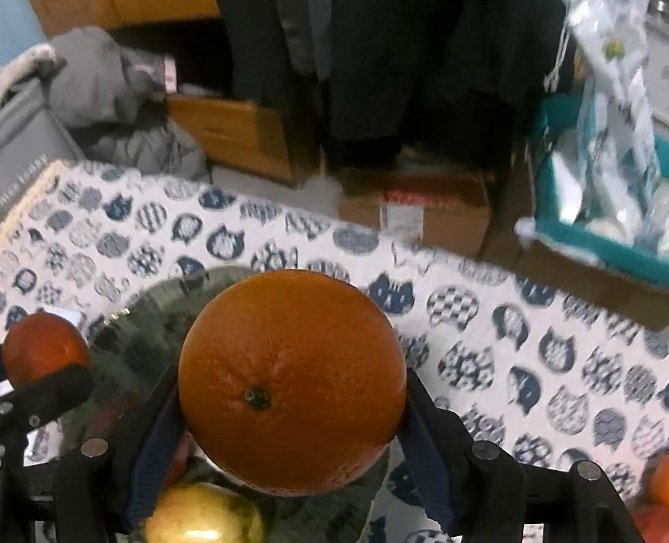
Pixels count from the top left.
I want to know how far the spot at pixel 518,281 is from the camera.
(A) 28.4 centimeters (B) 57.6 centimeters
A
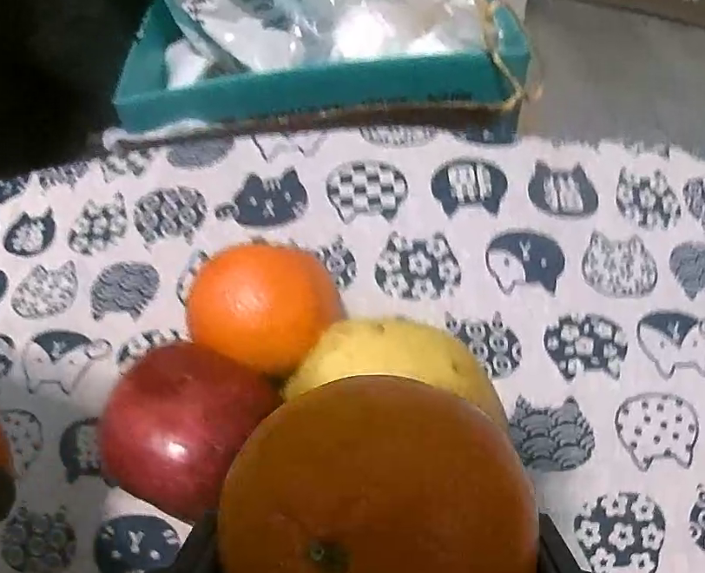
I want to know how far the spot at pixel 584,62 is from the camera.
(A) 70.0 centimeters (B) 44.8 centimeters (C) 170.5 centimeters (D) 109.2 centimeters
D
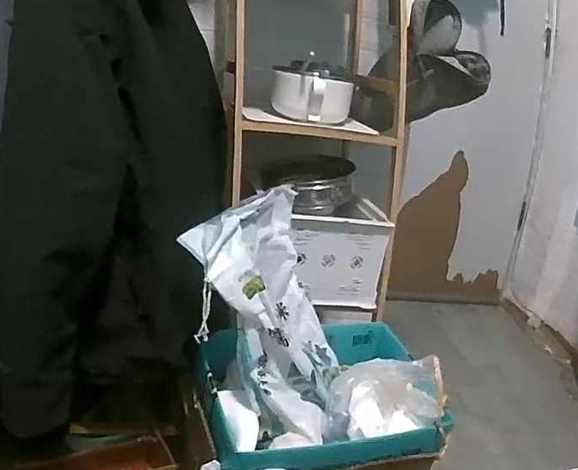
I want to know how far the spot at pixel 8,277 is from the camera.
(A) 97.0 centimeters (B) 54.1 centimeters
B
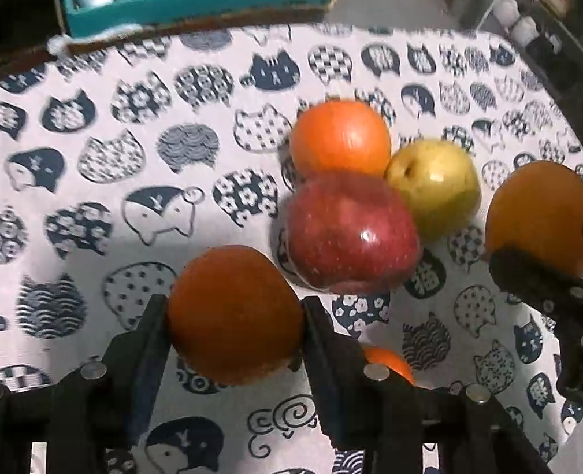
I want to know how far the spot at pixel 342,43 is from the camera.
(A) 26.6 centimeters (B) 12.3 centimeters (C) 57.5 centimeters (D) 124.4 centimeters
A
